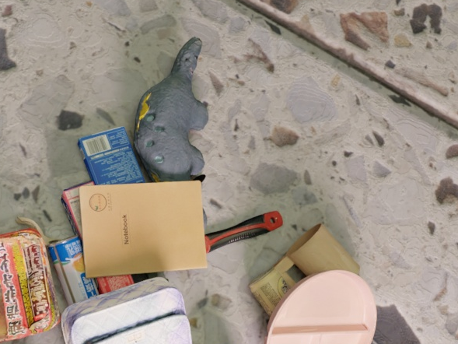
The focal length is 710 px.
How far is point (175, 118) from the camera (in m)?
1.188
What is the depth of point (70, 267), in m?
1.121
